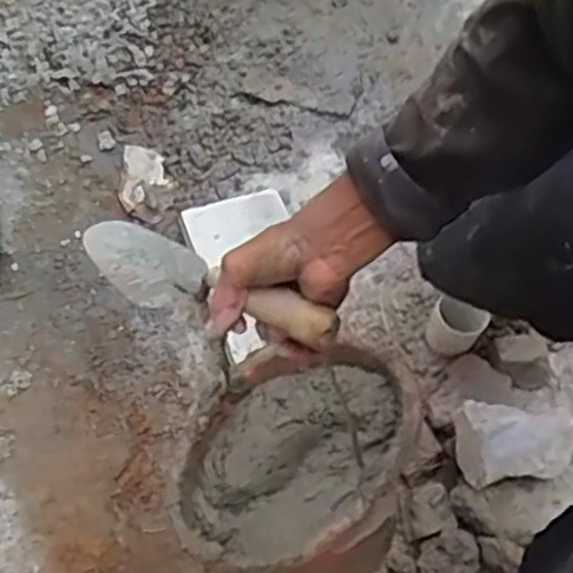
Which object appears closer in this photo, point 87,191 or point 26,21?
point 87,191

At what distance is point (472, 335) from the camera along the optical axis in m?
1.40

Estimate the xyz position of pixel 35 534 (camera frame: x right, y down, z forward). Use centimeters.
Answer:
(-38.6, 38.2, 117.2)

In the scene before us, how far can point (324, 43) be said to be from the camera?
1.75m

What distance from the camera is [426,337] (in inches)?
57.70

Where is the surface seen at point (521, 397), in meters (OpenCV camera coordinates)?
(0.411, 0.197, 1.432)

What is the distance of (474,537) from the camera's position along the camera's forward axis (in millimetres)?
1276

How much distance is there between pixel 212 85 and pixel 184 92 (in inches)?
2.53

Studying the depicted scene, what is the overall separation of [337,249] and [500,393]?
0.90m

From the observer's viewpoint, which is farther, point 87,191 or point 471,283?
point 87,191

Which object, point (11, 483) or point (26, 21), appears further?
point (26, 21)

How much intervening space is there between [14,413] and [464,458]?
0.74m

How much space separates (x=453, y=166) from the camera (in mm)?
535

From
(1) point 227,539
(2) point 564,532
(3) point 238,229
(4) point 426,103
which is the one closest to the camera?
(4) point 426,103

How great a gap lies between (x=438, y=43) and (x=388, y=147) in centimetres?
132.3

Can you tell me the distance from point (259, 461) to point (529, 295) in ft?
1.11

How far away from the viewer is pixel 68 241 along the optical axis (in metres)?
1.41

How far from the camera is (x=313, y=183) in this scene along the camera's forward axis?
1.62 meters

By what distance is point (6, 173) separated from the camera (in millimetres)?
1464

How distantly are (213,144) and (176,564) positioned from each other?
2.798ft

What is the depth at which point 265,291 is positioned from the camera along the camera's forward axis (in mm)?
639

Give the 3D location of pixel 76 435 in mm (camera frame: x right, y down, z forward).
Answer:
(-346, 246, 1265)

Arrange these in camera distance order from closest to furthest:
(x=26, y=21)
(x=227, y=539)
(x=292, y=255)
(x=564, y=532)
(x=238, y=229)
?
1. (x=292, y=255)
2. (x=227, y=539)
3. (x=564, y=532)
4. (x=238, y=229)
5. (x=26, y=21)
